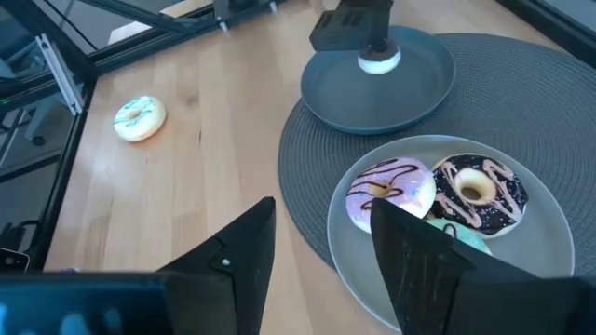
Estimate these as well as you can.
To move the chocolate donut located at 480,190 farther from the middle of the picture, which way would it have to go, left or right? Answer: right
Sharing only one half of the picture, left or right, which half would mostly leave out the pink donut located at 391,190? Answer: left
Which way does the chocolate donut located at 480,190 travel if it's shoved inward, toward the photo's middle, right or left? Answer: left
